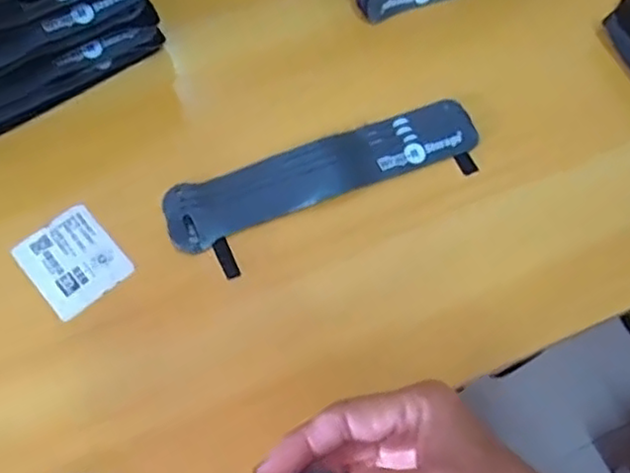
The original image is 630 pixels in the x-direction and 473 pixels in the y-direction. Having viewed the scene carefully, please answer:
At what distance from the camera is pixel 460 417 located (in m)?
0.27

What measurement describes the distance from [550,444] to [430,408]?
2.128 ft

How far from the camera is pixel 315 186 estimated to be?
16.17 inches

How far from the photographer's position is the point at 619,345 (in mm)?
860

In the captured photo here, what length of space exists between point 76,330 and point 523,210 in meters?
0.29

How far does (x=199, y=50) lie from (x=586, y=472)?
69.0 cm

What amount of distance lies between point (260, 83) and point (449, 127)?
372 mm

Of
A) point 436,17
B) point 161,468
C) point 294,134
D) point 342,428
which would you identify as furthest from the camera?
point 294,134

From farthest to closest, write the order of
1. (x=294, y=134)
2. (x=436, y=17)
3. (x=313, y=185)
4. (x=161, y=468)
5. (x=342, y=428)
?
1. (x=294, y=134)
2. (x=436, y=17)
3. (x=313, y=185)
4. (x=161, y=468)
5. (x=342, y=428)

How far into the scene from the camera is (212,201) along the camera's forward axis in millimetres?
401

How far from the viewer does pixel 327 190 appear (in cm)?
41.1

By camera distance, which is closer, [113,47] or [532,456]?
[113,47]

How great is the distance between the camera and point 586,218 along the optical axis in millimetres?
433

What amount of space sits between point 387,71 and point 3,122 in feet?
1.31

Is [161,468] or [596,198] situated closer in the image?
[161,468]

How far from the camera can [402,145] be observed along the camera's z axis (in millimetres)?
420

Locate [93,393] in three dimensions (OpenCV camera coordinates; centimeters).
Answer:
(-12.5, 8.9, 37.7)

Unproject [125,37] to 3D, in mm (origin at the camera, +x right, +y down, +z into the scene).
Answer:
(-122, -128, 429)

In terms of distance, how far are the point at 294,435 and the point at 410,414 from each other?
0.161 feet

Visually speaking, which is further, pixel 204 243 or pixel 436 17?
pixel 436 17

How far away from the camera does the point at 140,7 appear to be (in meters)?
0.42

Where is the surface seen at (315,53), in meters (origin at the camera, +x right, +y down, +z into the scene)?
(0.001, -0.199, 0.727)

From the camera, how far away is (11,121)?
43.9 centimetres
